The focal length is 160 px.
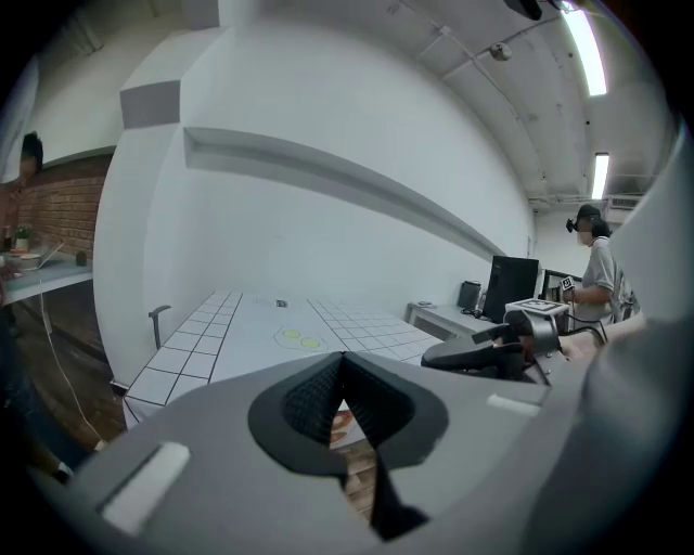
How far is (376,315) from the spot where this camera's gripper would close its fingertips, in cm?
64.4

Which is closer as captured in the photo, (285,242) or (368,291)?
(285,242)

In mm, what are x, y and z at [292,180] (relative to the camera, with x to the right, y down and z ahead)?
(-278, -496, 752)

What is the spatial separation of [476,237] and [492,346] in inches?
72.87

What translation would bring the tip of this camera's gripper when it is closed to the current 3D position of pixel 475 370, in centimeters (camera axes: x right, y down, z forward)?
(12.7, 4.5, 2.1)

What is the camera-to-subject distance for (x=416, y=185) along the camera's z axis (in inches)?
35.30

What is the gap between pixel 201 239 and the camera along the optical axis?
0.621 m

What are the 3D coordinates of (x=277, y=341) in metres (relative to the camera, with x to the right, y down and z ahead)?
(-0.166, 0.159, 0.361)

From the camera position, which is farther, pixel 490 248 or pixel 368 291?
pixel 490 248

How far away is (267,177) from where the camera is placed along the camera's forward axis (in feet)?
2.299

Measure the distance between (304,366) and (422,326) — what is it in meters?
1.358

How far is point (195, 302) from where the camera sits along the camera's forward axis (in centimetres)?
64.4

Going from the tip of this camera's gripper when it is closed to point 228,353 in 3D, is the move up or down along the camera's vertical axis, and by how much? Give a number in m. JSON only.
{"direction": "down", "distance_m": 0.102}

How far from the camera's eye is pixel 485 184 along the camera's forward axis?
1302mm

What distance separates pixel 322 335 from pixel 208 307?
1.258 feet

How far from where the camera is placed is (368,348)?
417 millimetres

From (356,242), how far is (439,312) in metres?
0.765

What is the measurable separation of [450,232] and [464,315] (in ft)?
2.403

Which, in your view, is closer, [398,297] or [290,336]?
[290,336]

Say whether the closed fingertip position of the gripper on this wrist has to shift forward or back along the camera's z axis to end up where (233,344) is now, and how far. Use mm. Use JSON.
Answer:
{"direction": "forward", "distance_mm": 193}

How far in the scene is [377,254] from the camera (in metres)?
1.015

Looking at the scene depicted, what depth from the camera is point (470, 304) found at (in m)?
1.354

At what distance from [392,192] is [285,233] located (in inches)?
28.07

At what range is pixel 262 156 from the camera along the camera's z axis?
2.200ft

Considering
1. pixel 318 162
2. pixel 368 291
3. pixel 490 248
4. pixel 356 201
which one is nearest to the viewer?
pixel 318 162

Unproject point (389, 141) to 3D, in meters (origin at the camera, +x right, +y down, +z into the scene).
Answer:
(0.258, -0.797, 0.787)

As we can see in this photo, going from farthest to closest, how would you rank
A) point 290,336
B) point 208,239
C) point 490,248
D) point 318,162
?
point 490,248
point 318,162
point 208,239
point 290,336
